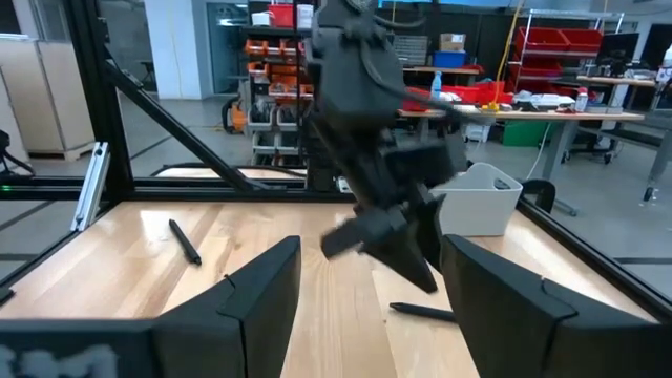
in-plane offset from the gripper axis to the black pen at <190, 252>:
207 mm to the left; 179 mm down
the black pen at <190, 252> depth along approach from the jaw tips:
296 mm
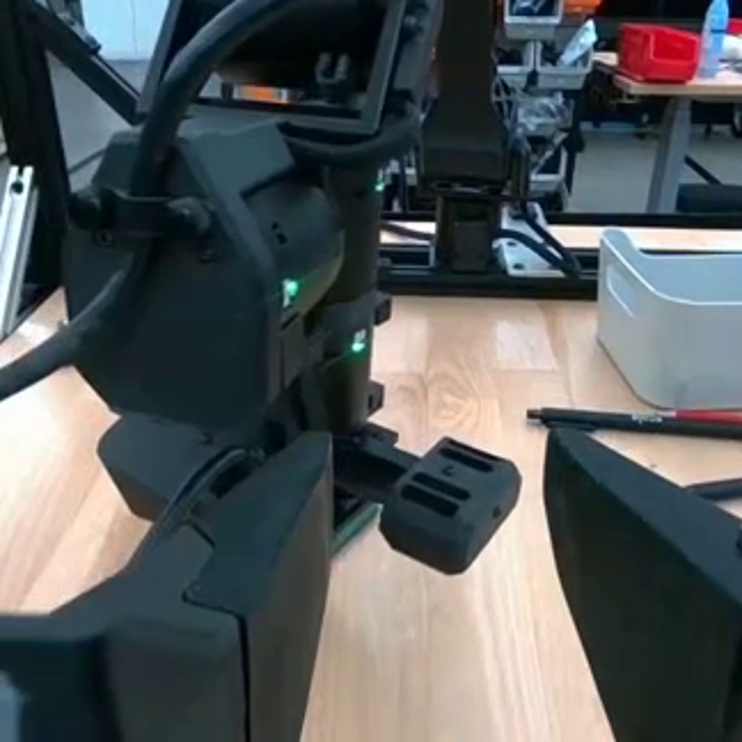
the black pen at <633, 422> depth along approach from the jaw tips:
315 mm
